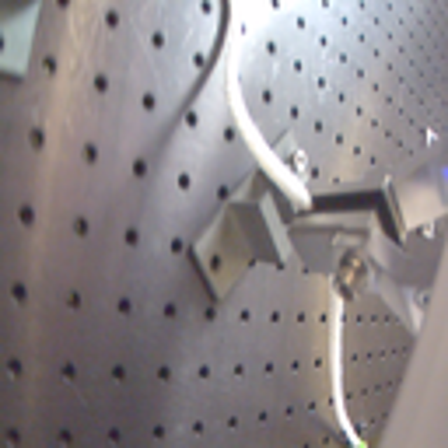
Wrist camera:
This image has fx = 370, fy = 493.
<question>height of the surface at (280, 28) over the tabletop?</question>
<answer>0.0 cm</answer>
